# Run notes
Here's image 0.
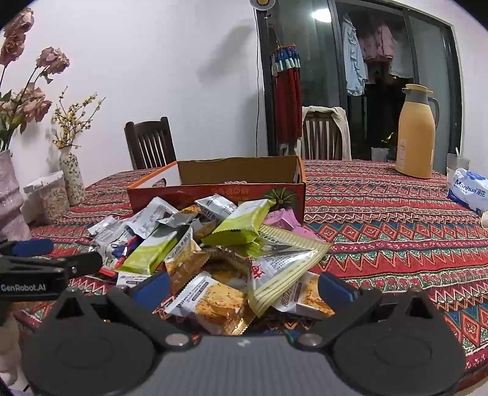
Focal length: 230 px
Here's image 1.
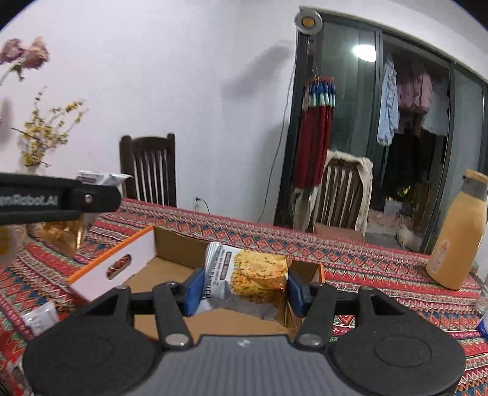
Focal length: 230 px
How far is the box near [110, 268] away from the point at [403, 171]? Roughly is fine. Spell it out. Three thousand eight hundred seventy-five millimetres.
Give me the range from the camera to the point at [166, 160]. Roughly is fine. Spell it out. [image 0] One thousand three hundred seven millimetres.
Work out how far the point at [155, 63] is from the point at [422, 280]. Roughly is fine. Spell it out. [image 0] One thousand five hundred ninety-four millimetres.
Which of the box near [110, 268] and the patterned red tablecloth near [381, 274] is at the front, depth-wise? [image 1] The box.
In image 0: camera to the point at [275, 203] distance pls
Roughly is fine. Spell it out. Three hundred forty-eight millimetres.
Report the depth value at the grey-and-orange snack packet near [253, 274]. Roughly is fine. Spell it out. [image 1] One hundred twenty-two millimetres.
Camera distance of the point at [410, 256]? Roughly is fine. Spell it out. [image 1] Five hundred sixty-one millimetres.
